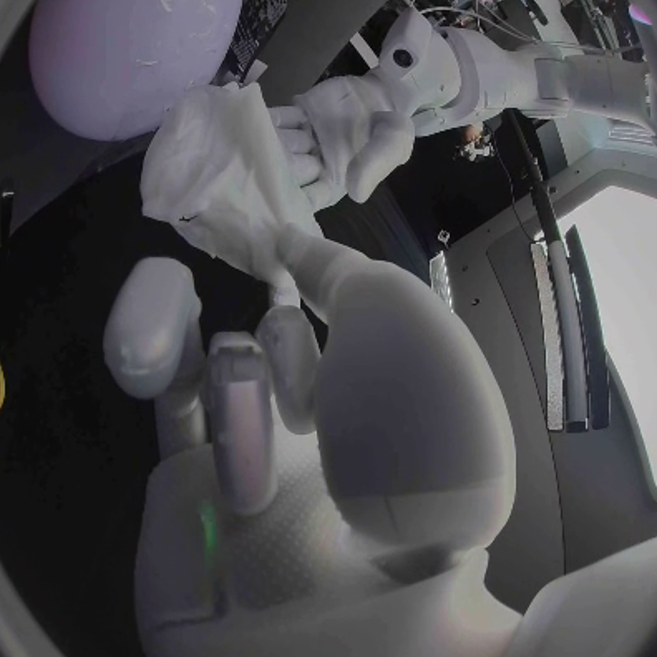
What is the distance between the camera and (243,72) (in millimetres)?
242

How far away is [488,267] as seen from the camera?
71.14 inches

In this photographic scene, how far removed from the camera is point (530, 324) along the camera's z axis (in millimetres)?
1239

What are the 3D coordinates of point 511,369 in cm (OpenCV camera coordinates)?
(124.2, 24.1, 120.8)

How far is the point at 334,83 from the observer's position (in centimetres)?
14.5

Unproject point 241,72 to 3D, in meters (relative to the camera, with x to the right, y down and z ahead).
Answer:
(-0.138, -0.318, 0.238)

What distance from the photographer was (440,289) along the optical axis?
2.132 metres

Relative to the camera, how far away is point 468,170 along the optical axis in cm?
200.0

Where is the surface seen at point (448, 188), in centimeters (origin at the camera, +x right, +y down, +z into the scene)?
(140.8, -129.1, 216.3)

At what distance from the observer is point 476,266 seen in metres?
1.938

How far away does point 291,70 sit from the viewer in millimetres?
385

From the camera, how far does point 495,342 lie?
4.590 ft
